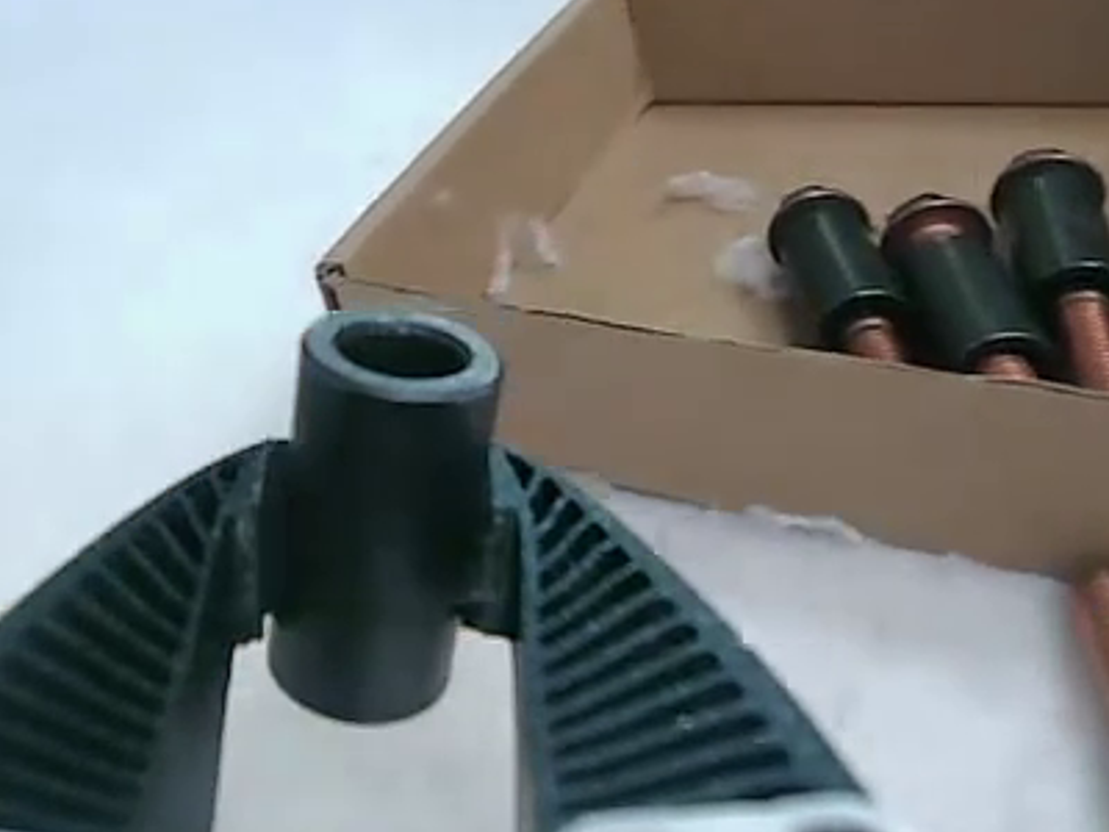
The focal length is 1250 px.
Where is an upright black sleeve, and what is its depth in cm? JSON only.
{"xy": [389, 414], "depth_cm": 11.3}
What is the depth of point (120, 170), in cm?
42.2
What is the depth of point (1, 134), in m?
0.479
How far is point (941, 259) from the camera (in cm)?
23.5
